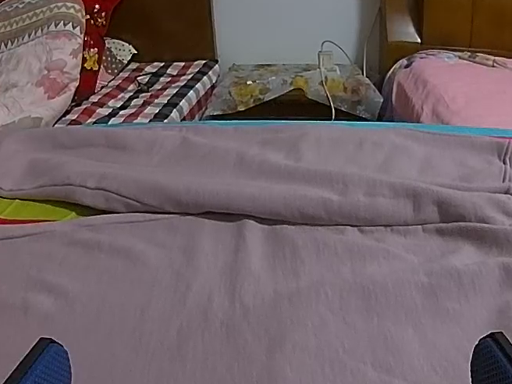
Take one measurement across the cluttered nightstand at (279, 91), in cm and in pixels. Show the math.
Real span ≈ 50.6 cm
Edge pixels: (214, 91), (379, 93)
Span in the image = √((379 − 214)² + (93 − 91)²) = 165 px
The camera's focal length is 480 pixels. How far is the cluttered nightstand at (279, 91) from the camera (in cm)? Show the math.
Distance from the camera = focal length × real span ÷ span in the image = 480 × 50.6 ÷ 165 = 147.2 cm
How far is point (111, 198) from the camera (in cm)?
42.6
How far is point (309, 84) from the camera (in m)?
1.398
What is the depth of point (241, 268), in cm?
35.1
